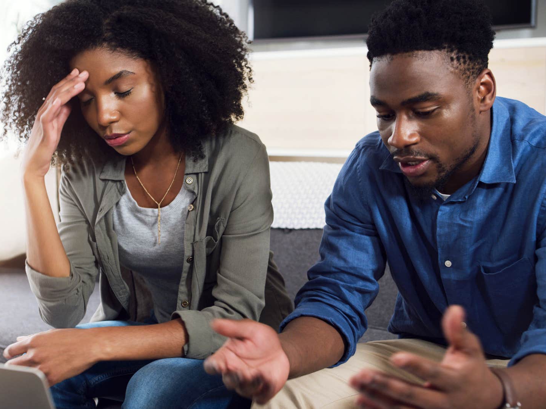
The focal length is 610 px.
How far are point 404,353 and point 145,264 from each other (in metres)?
0.73

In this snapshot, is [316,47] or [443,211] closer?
[443,211]

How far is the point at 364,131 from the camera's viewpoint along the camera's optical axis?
2.74 metres

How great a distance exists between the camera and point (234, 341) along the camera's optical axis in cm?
80

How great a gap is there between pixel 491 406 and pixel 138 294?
0.85 metres

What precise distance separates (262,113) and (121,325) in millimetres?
1844

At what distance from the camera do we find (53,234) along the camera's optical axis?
1.17m

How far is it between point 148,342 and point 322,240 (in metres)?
0.37

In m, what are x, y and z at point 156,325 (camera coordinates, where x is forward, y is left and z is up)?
(1.06, 0.20, -0.21)

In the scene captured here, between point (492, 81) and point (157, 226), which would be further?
point (157, 226)

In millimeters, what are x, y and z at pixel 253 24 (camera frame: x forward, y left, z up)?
(3088, 98, 912)

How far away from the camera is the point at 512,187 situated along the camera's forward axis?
972mm

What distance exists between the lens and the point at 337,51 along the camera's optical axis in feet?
9.06

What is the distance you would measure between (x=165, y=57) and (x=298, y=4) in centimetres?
198

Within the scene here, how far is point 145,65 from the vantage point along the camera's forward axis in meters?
1.18

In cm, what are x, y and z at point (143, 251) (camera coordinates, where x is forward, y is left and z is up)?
(122, 26, -9)

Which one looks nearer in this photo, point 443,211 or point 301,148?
point 443,211

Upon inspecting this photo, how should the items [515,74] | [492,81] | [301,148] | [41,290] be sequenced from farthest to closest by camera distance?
1. [301,148]
2. [515,74]
3. [41,290]
4. [492,81]

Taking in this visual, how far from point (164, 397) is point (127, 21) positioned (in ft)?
2.26

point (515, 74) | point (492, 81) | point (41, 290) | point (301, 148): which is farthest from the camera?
point (301, 148)

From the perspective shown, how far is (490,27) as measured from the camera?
1.00 meters

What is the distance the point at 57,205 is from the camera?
200cm

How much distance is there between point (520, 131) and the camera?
1016 mm
